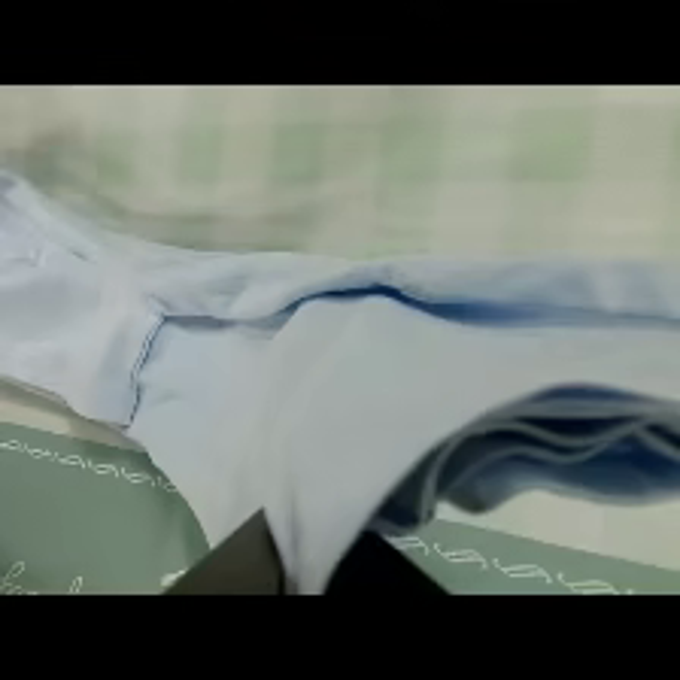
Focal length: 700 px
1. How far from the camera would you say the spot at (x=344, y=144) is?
0.437 m.
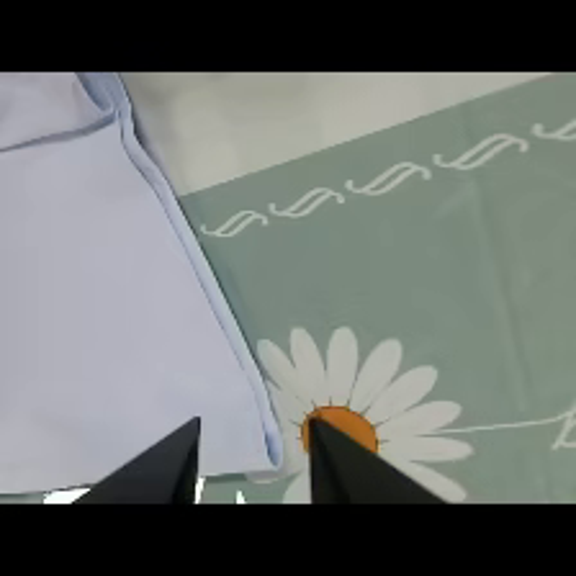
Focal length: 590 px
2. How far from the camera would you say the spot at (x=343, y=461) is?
0.157 m.
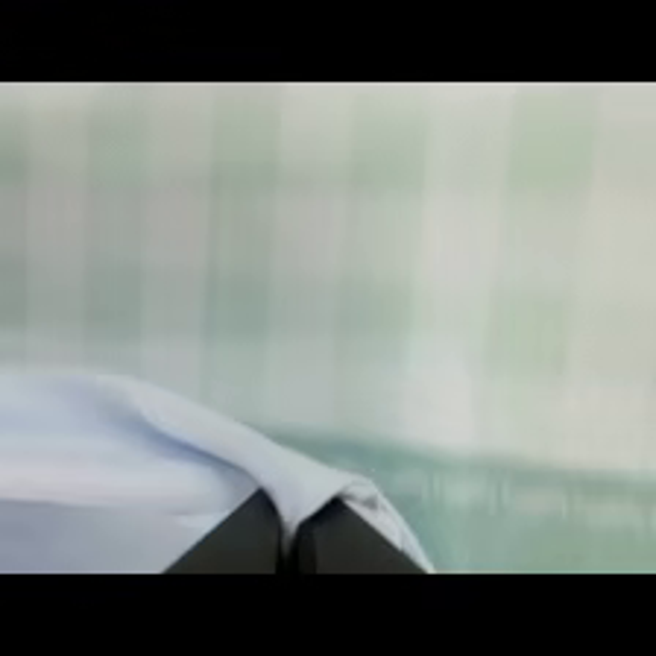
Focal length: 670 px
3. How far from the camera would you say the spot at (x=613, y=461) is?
0.340 m.
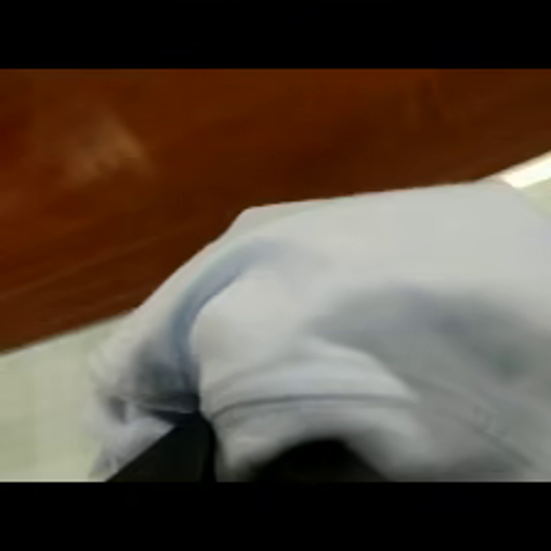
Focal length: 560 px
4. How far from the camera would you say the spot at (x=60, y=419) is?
0.445 m.
